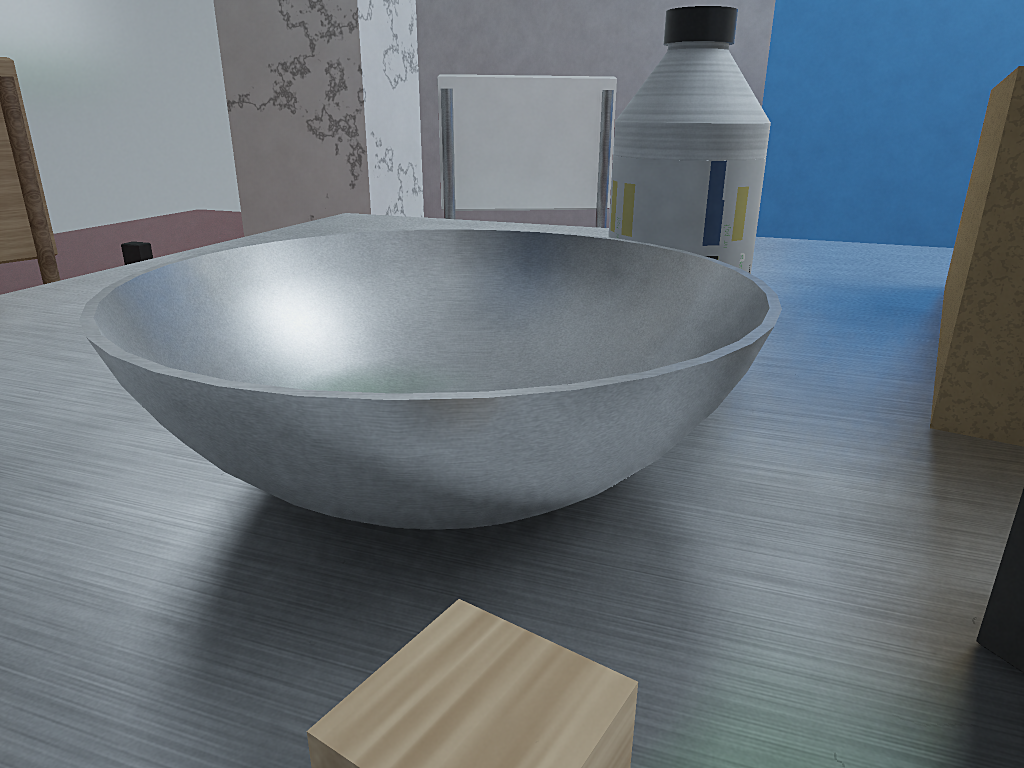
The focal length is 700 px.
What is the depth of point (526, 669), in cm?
10.0
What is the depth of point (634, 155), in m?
0.304
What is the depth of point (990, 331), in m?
0.235
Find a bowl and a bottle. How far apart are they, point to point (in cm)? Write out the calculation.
Bowl: at (433, 343), depth ≈ 28.7 cm
Bottle: at (692, 146), depth ≈ 28.9 cm
Offset across the image ≈ 13.4 cm
Depth offset = 28.9 − 28.7 = 0.2 cm
Straight-line distance = √(offset across the image² + depth offset²) = √(13.4² + 0.2²) = 13.4 cm
